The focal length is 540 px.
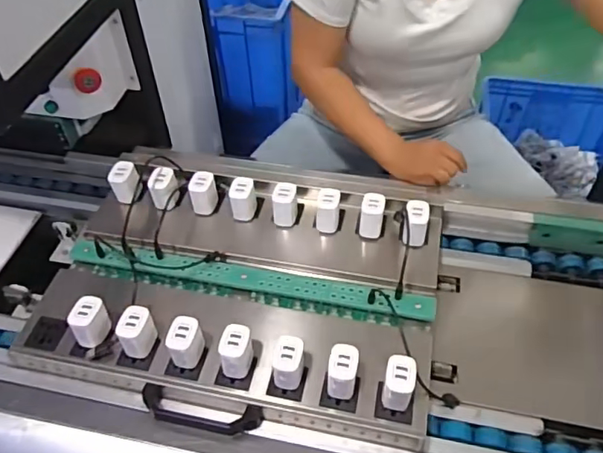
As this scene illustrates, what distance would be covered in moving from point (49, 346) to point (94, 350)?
60mm

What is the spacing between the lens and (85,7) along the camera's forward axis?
719mm

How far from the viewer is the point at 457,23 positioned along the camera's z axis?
82.0 centimetres

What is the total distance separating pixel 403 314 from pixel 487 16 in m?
0.480

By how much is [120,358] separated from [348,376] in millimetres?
266

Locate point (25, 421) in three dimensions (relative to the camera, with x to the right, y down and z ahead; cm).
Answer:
(-31.4, 22.2, 61.6)

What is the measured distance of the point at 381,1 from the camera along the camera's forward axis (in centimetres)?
77.5

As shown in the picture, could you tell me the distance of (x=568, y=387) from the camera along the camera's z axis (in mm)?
821

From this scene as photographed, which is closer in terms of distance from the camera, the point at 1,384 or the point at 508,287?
the point at 1,384

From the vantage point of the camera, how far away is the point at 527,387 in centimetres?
83.3

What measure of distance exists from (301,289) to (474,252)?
0.269 m

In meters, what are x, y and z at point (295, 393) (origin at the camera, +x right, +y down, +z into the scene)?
(-0.007, 0.184, 0.596)

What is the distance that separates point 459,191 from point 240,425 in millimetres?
490

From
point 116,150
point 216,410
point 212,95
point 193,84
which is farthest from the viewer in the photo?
point 212,95

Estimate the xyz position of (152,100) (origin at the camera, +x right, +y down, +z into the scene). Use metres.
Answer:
(-0.263, -0.221, 0.952)

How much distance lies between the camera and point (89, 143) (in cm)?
92.6

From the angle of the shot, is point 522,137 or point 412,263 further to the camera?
point 522,137

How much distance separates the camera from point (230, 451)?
23.66 inches

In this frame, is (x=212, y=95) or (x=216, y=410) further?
(x=212, y=95)

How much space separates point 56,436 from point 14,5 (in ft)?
1.584

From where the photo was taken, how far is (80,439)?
610 millimetres

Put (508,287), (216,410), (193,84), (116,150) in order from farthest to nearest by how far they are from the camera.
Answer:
(193,84) → (116,150) → (508,287) → (216,410)

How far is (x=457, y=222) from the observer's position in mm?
809
